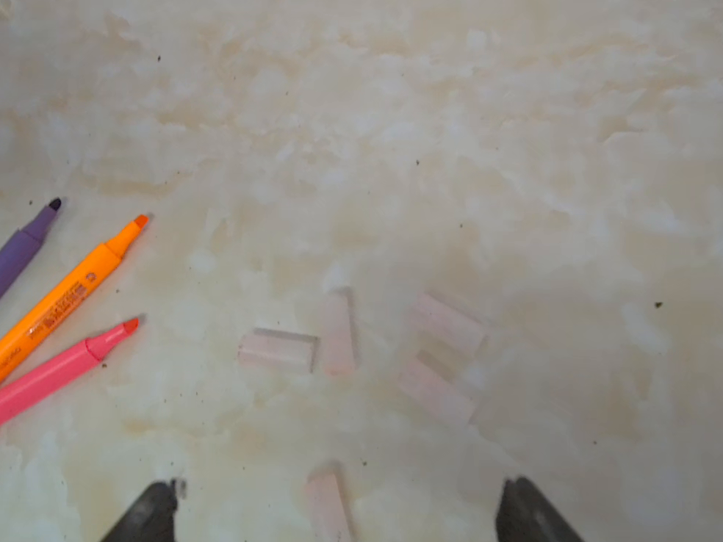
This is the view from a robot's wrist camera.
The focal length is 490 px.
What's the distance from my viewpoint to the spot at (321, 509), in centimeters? 23.0 centimeters
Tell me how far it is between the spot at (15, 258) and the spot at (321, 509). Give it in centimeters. 21.6 centimeters
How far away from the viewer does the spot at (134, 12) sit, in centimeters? 35.1 centimeters
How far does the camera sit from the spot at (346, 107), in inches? 12.0 inches
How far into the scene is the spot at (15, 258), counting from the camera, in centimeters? 27.5 centimeters
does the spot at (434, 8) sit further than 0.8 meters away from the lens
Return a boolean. False
